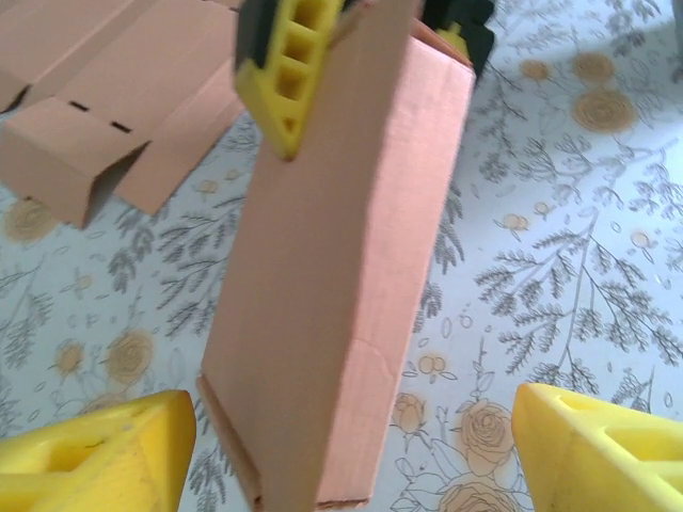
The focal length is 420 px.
In terms of distance to the camera, which is greater: the surface at column 276, row 137 or the box @ column 342, row 267?
=> The surface at column 276, row 137 is the more distant one.
How far off is the surface at column 109, row 124 from whoever took this picture, in centimetres? Roughly is fine.
=> 30 cm, roughly.
How far off is the box @ column 342, row 267 from the surface at column 22, row 372, in centimetres? Roughly is fine.
=> Roughly 25 cm.
how far away is the surface at column 265, row 452 from the camera in this shot
Answer in centimetres. Roughly is fine.
=> 12 cm from the camera.
The surface at column 22, row 372 or the surface at column 225, row 141, farther from camera?
=> The surface at column 225, row 141.
What's the distance to the surface at column 208, row 213 from the camera position, in centimetres? Roughly is fine.
=> Roughly 28 cm from the viewpoint.
Say the depth of the surface at column 73, row 226. Answer in centimetres. Roughly is fine.
=> Its depth is about 29 cm.
Distance of the surface at column 208, row 213 relative to the surface at column 109, row 124, in centimetres? Roughly is fine.
=> I get 11 cm.
